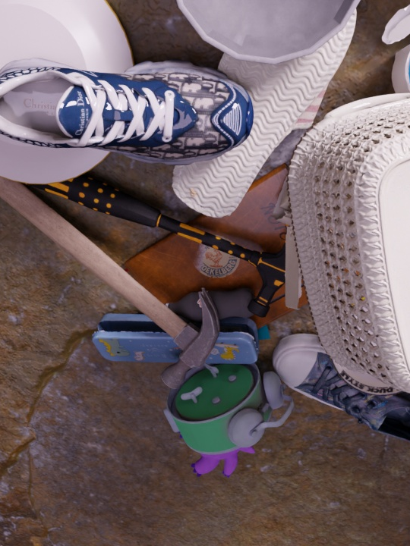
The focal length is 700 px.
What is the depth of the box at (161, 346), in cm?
86.3
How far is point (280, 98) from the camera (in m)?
0.68
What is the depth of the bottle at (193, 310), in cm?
83.2
